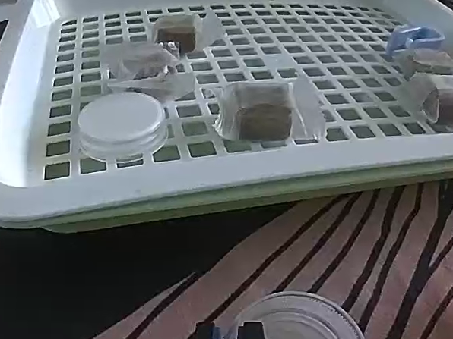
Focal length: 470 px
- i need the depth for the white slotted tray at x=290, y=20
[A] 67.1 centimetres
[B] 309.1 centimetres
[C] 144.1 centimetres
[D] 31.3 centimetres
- [D]
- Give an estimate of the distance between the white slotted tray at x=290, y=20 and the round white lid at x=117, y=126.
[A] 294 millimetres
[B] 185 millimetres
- [B]
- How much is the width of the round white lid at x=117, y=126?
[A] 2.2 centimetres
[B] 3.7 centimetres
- [B]
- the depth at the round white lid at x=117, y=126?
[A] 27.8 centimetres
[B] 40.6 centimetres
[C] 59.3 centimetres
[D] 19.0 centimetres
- [D]
